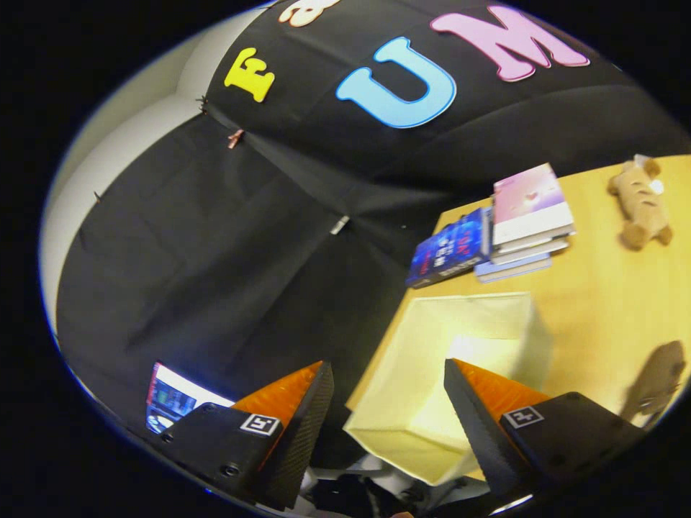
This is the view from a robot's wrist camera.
From the viewpoint of this photo, the pale yellow fabric storage box at pixel <424, 388> is 13.7 inches away.
The picture puts the surface at <421, 114> at a depth of 21.8 inches.
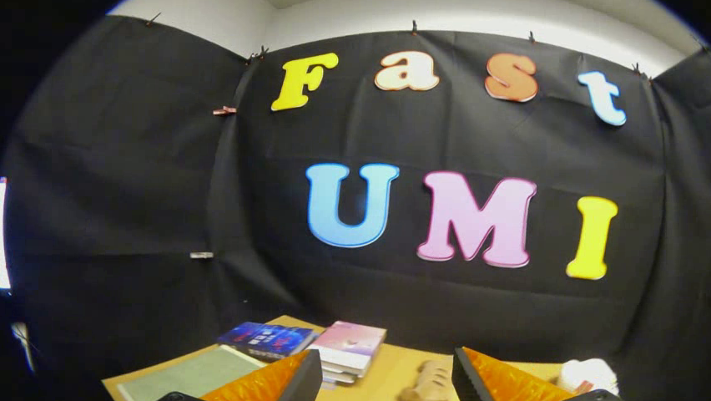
From the viewpoint of this photo, the darker book at pixel <266, 338> is 26.1 inches away.
The picture puts the surface at <392, 139> at a depth of 36.6 inches.
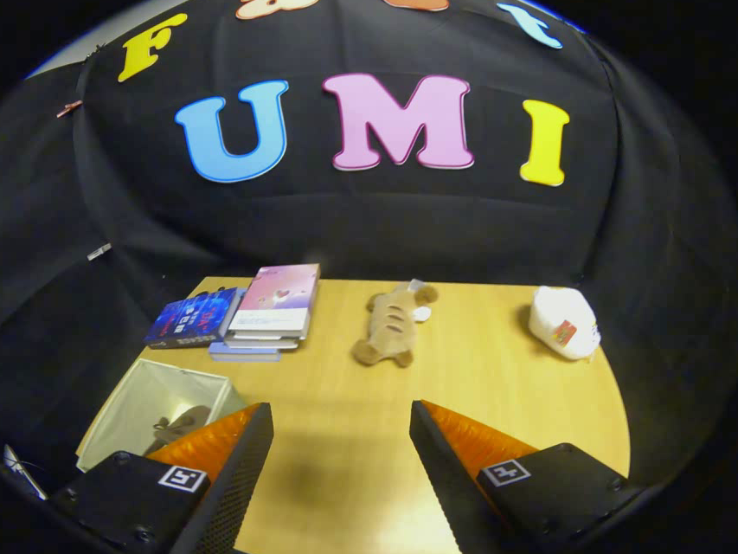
From the viewpoint of this photo, the dark blue book at pixel <195, 318> is 23.5 inches away.
The picture puts the surface at <258, 179> at a depth of 28.2 inches.
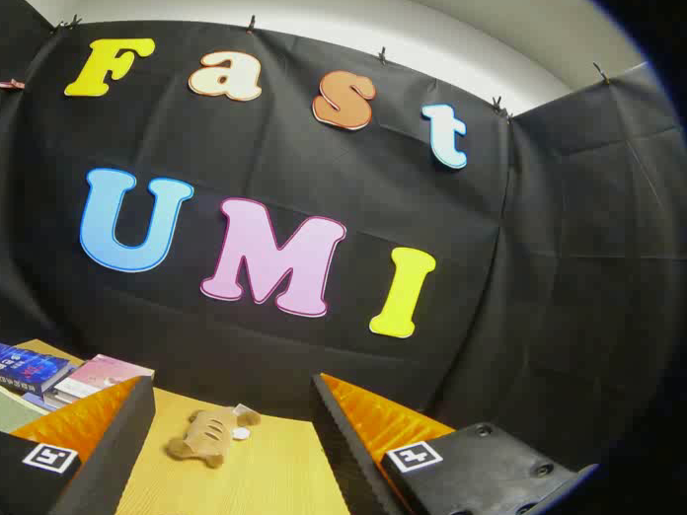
From the viewpoint of this photo, the surface at <364, 192> is 38.3 inches away.
The picture puts the surface at <48, 263> at a depth of 27.2 inches.
